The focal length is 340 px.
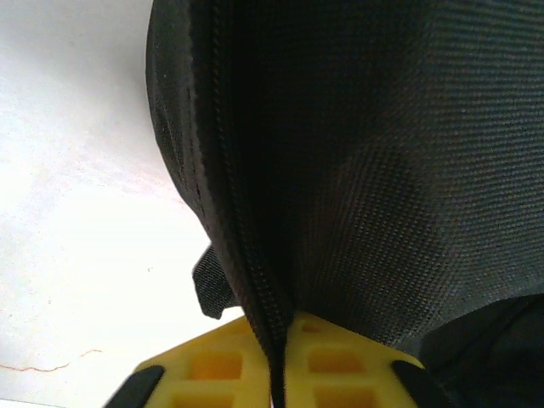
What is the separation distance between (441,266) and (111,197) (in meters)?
0.137

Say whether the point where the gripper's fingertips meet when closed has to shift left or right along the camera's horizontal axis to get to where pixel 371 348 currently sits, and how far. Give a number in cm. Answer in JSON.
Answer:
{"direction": "right", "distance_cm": 1.9}

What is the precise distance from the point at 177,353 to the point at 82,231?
0.110 m

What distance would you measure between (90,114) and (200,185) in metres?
0.105

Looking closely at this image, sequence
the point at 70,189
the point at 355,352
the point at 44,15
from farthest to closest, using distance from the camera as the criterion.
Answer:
the point at 70,189
the point at 44,15
the point at 355,352

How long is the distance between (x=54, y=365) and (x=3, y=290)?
0.164 ft

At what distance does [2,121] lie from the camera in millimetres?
130

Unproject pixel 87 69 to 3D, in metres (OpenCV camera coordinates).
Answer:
(-0.074, -0.053, 0.132)

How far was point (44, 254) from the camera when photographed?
15.2cm

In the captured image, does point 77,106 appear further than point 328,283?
Yes

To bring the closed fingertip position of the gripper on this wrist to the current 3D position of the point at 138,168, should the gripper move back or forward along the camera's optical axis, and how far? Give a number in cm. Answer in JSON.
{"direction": "forward", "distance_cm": 5.7}

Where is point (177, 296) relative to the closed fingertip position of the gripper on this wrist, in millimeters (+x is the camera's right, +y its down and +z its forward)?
(-53, 16, 86)

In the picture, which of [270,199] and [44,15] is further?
[44,15]

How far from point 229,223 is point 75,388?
7.32 inches

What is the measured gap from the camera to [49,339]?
0.547ft

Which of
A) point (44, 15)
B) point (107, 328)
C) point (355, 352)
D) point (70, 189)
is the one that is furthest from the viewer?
point (107, 328)

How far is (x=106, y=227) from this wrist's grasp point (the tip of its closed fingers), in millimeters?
103

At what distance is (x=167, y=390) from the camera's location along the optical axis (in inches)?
2.25

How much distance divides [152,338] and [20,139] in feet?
0.388

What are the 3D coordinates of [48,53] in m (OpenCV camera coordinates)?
(-0.086, -0.057, 0.127)

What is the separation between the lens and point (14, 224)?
0.144 m

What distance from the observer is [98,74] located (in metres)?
0.134

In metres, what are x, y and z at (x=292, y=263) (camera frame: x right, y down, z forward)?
(0.005, 0.014, 0.078)

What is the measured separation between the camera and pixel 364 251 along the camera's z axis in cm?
7.7

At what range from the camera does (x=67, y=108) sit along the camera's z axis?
135 mm

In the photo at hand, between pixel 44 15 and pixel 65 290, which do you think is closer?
pixel 44 15

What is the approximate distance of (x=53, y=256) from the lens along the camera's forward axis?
0.153 metres
